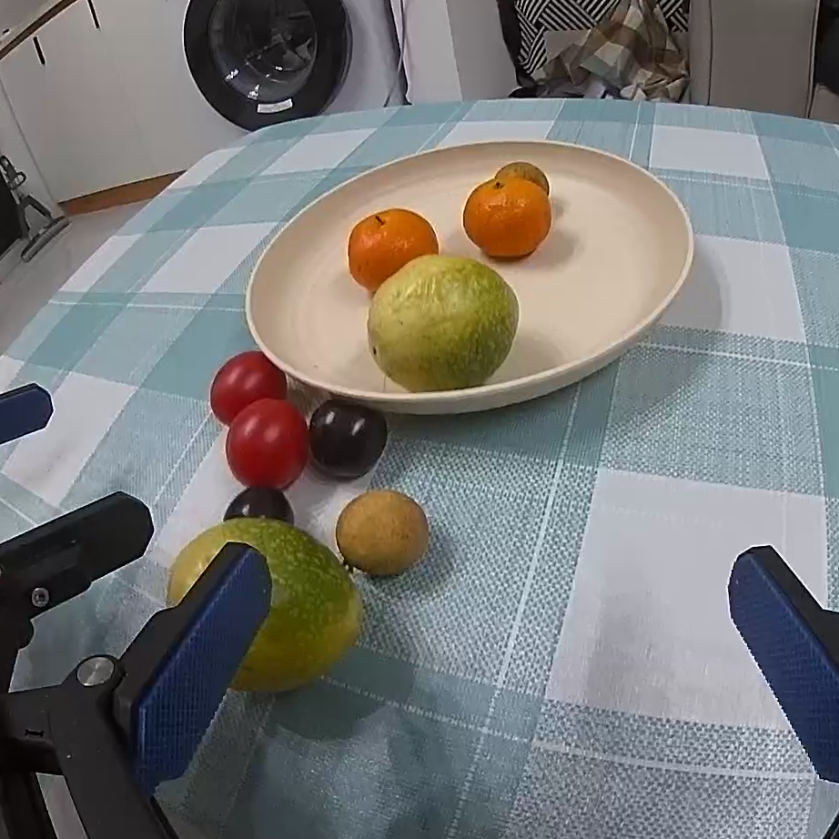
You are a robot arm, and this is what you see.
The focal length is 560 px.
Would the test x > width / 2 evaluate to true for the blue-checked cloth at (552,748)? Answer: Yes.
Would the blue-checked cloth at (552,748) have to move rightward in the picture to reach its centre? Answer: No.
